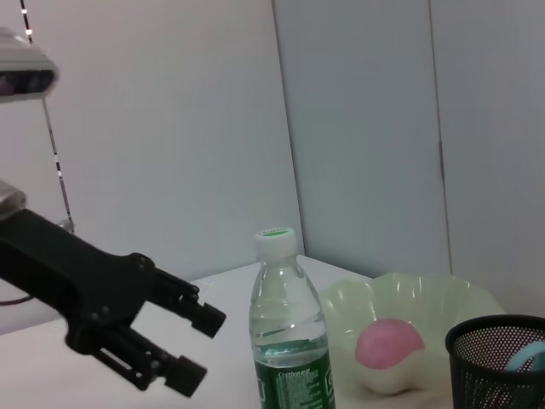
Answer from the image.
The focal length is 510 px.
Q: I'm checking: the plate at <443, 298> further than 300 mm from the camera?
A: yep
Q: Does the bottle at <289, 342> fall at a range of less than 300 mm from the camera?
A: nope
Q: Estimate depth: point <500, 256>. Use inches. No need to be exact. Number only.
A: 23
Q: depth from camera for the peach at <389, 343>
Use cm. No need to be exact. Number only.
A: 47
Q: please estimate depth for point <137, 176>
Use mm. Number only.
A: 856
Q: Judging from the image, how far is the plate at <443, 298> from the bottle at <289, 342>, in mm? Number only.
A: 267
